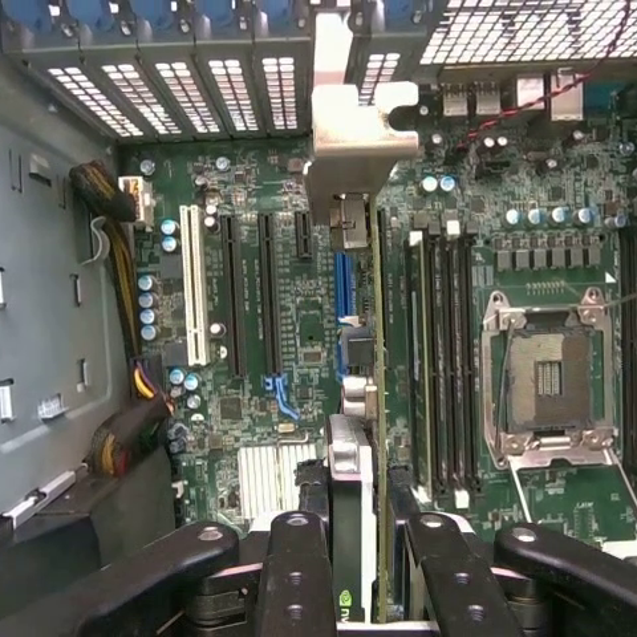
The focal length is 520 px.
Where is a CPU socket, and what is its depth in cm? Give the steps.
Location: (550, 377)
Edge pixels: (545, 307), (549, 463)
Size in pixels = sqrt((549 - 545)**2 + (463 - 307)**2) = 156 px
Physical size ~ 8.8 cm
Distance = focal length * physical size / size in pixels = 520 * 8.8 / 156 = 29.3 cm
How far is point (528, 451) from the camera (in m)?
0.29
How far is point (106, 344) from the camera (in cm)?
26.6
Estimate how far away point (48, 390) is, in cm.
20.5
